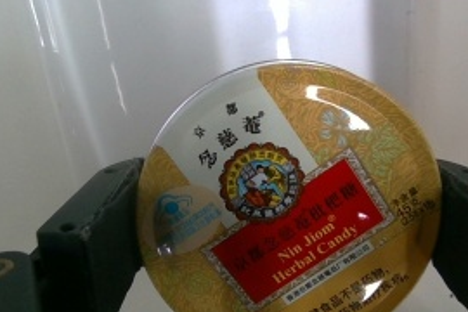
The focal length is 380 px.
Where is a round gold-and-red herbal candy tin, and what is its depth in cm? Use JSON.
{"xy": [288, 205], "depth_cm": 7.8}
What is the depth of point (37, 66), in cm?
14.4
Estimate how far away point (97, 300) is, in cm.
6.8
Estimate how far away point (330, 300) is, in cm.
8.3
